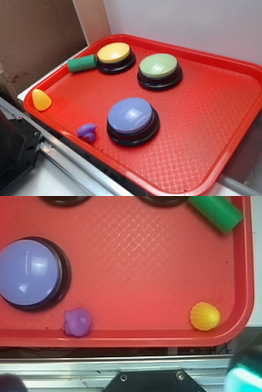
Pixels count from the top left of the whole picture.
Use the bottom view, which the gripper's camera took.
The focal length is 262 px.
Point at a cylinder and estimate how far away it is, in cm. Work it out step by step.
Pixel: (215, 207)
Endpoints: (205, 218), (225, 197)
Apparent size = √((225 - 205)² + (218 - 197)²) = 29 px
Actual size ≈ 3.0 cm
Depth = focal length · actual size / apparent size = 262 · 3.0 / 29 = 27.1 cm
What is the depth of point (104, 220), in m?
0.310
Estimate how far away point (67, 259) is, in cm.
30.3
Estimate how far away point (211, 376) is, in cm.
29.9
